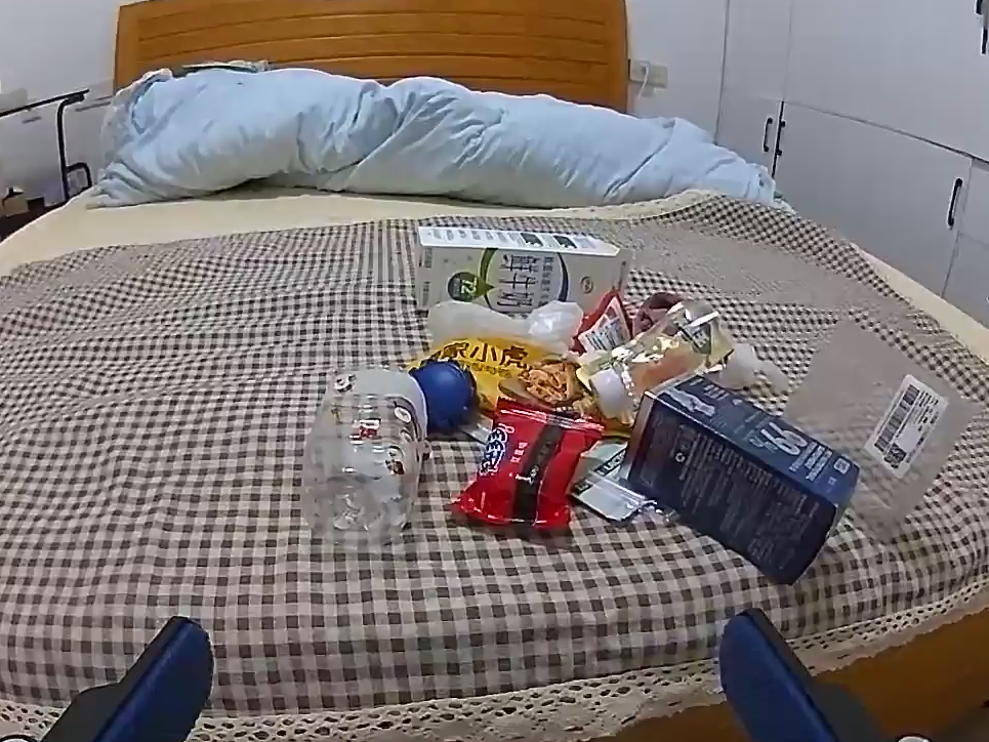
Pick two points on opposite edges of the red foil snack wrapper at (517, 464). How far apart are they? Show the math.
Physical size ≈ 5.6 cm
Endpoints: (484, 451), (571, 485)
Size in the image = √((571 − 484)² + (485 − 451)²) = 93 px
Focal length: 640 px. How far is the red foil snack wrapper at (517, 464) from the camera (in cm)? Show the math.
Depth = focal length × physical size / size in the image = 640 × 5.6 / 93 = 38.5 cm
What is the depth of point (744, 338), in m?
0.637
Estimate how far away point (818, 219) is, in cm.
172.7
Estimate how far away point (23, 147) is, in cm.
158.0
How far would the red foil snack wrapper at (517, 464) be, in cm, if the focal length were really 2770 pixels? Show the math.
Depth = focal length × physical size / size in the image = 2770 × 5.6 / 93 = 166.8 cm
